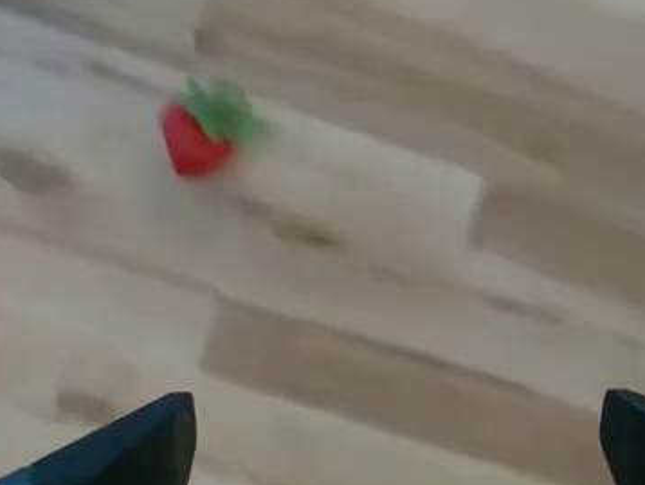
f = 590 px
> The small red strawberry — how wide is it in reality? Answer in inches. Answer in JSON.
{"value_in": 1.6}
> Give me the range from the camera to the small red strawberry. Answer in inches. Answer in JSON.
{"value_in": 10.1}
